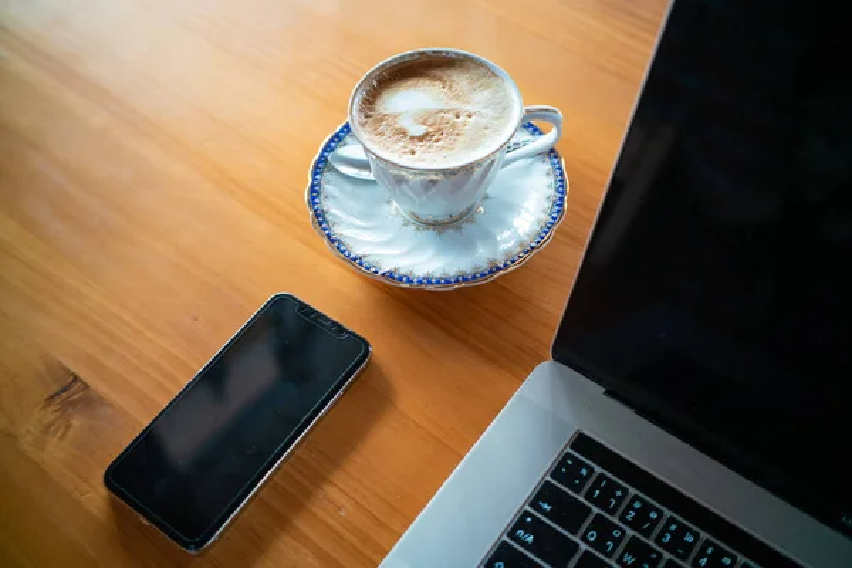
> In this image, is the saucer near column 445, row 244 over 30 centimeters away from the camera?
Yes
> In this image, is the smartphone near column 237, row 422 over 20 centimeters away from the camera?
Yes
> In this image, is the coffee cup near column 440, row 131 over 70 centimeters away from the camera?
No
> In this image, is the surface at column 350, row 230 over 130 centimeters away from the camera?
No
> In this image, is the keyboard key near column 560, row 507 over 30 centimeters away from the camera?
Yes
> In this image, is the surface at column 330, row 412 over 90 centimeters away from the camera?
No
